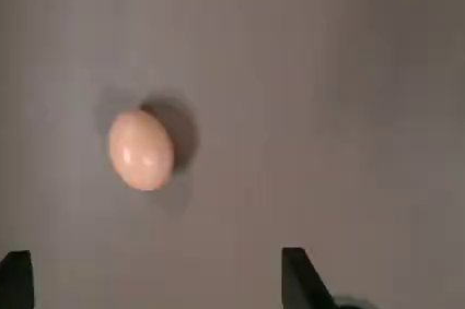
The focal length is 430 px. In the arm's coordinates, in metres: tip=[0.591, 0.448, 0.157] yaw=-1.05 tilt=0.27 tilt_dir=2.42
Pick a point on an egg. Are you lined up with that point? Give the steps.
Egg: at (140, 142)
Going straight down, the gripper lands at: (226, 138)
Gap right in the picture ≈ -0.050 m
Gap up in the picture ≈ 0.005 m
Picture right, in the arm's axes = (cos(yaw), sin(yaw)) = (cos(-1.05), sin(-1.05)) = (0.498, -0.867)
Picture up, in the arm's axes = (-sin(yaw), cos(yaw)) = (0.867, 0.498)
Move = gap right × picture right + gap up × picture up = -0.050 × (0.498, -0.867) + 0.005 × (0.867, 0.498) = (-0.021, 0.046) m
Goal = tip + move = (0.591, 0.448) + (-0.021, 0.046) = (0.570, 0.494) m
Length of the move = √((-0.021)² + 0.046²) = 0.051 m
Lined up (within 0.02 m)? 0.051 ≥ 0.02, so no
